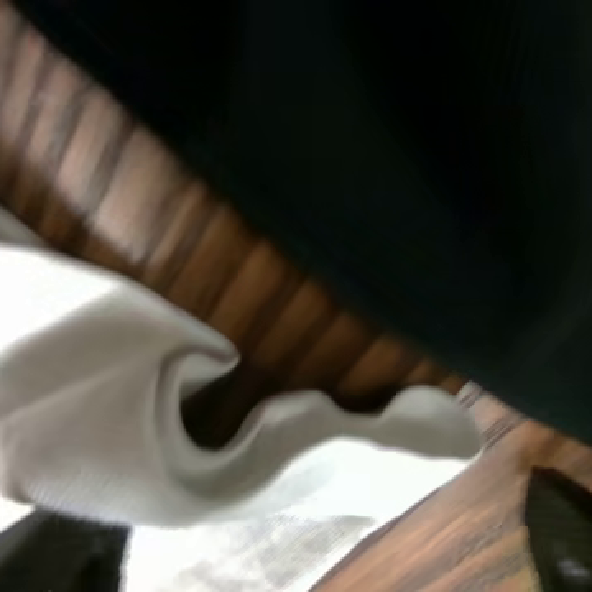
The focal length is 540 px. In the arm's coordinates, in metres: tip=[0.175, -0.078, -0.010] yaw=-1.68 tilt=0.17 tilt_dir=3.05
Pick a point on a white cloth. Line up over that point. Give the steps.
White cloth: pixel (9, 362)
Where the gripper would land: (337, 489)
Error right in the picture: about -0.048 m
Error up in the picture: about 0.031 m
Picture right, in the arm's axes = (cos(yaw), sin(yaw)) = (cos(-1.68), sin(-1.68)) = (-0.109, -0.994)
Picture up, in the arm's axes = (-sin(yaw), cos(yaw)) = (0.994, -0.109)
Move = error right * picture right + error up * picture up = -0.048 * (-0.109, -0.994) + 0.031 * (0.994, -0.109) = (0.036, 0.044) m
Target = tip + move = (0.175, -0.078) + (0.036, 0.044) = (0.211, -0.034) m
Length of the move = sqrt(0.036^2 + 0.044^2) = 0.057 m
Already lined up (within 0.02 m)? 0.057 >= 0.02, so no
